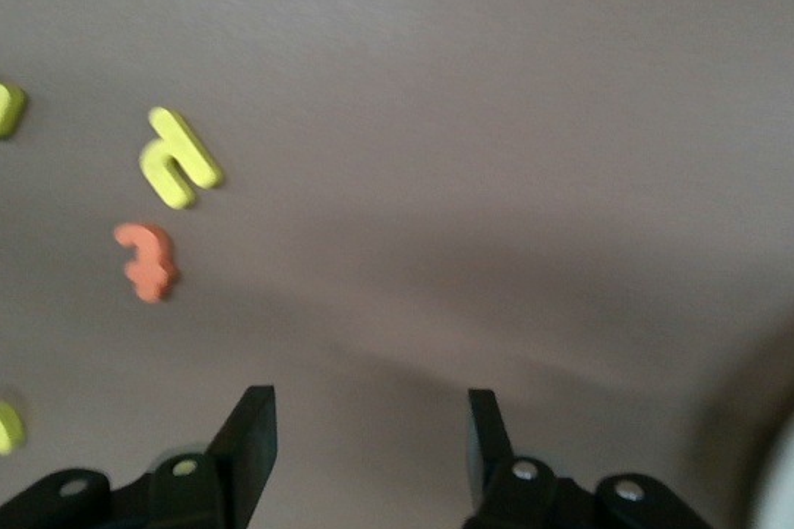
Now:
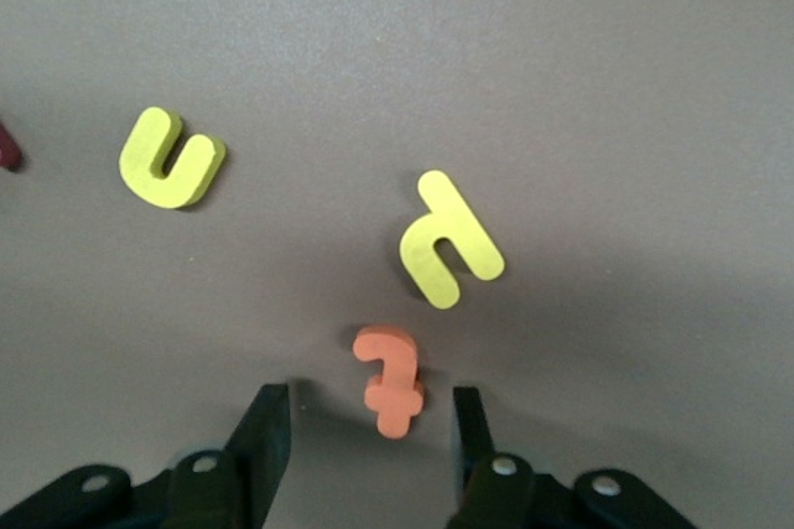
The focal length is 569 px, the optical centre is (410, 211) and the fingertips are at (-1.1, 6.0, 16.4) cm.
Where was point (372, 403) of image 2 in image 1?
[131, 275]
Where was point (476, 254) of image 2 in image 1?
[195, 169]
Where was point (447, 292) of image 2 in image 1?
[178, 196]
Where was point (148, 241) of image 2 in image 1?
out of view
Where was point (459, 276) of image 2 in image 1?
[186, 185]
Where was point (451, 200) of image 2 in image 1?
[173, 128]
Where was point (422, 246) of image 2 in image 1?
[155, 163]
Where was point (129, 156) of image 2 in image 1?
out of view
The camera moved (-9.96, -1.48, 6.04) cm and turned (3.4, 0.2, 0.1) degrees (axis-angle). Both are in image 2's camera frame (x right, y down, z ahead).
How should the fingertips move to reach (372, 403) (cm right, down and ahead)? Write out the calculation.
Match in image 1: (131, 275)
Lens distortion: small
Without the rotation = (131, 275) rotated by (-3.4, -0.2, -0.1) degrees = (126, 310)
Shift in x = 126 - 372 = -246 px
Pixels from centre = 126 - 410 = -284 px
Depth = (focal length · move right - pixels from centre · move ahead) / shift = (569 · (-9.96) - (-284) · 6.04) / (-246) = (-5667.24 - (-1715.36)) / (-246) = -3951.88 / (-246) = 16.1 cm
Right of the camera = (x - centre x) · depth / focal length = (372 - 410) · 16.1 / 569 = -1.1 cm
Down from the camera = (y - centre y) · depth / focal length = (403 - 211) · 16.1 / 569 = 5.4 cm
From the fingertips = (right, down, depth) - fingertips = (-1.1, 5.4, 16.1) - (-1.1, 6.0, 16.4) = (0.0, -0.6, -0.3) cm
Would closing now pinch that exact spot? yes
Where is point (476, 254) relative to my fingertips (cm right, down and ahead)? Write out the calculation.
Match in image 1: (195, 169)
Lens distortion: small
Without the rotation = (195, 169) rotated by (-3.4, -0.2, -0.1) degrees = (193, 203)
Shift in x = 193 - 476 = -283 px
Pixels from centre = 193 - 410 = -217 px
Depth = (focal length · move right - pixels from centre · move ahead) / shift = (569 · (-9.96) - (-217) · 6.04) / (-283) = (-5667.24 - (-1310.68)) / (-283) = -4356.56 / (-283) = 15.4 cm
Right of the camera = (x - centre x) · depth / focal length = (476 - 410) · 15.4 / 569 = 1.8 cm
Down from the camera = (y - centre y) · depth / focal length = (254 - 211) · 15.4 / 569 = 1.2 cm
From the fingertips = (right, down, depth) - fingertips = (1.8, 1.2, 15.4) - (-1.1, 6.0, 16.4) = (2.9, -4.8, -1.0) cm
Would closing now pinch that exact spot? no
